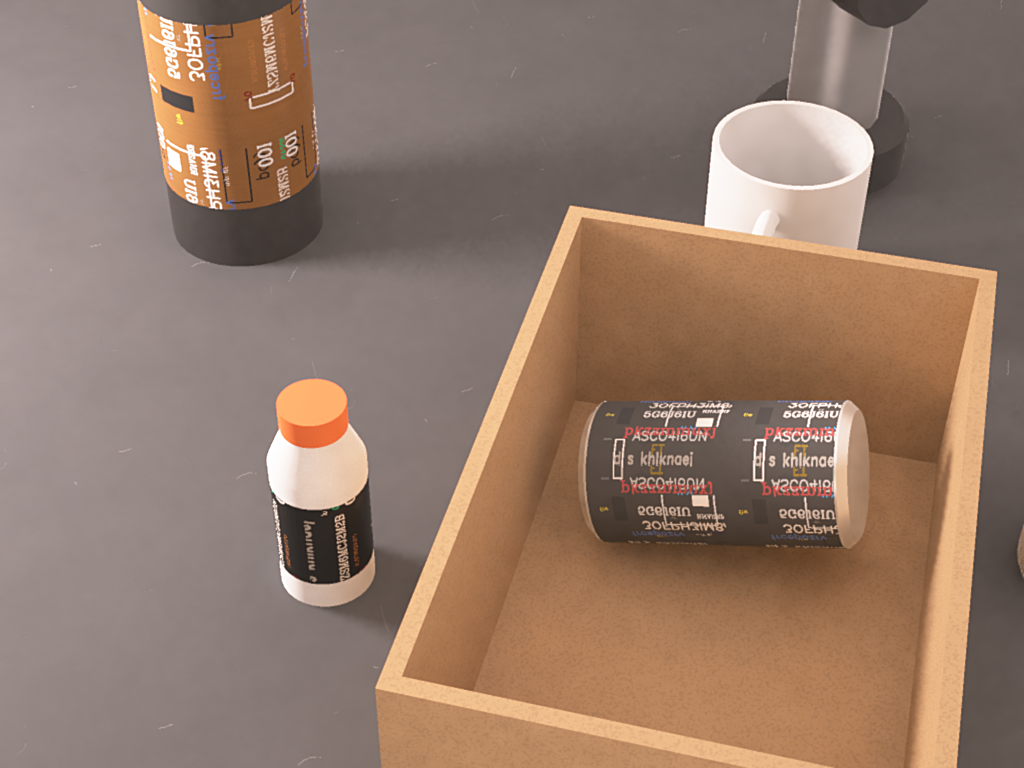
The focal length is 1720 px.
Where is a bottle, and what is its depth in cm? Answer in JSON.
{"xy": [320, 496], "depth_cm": 74.5}
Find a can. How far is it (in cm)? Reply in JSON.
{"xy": [726, 473], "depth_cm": 75.5}
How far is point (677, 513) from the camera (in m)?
0.767
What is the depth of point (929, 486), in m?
0.848
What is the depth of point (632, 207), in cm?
102.7
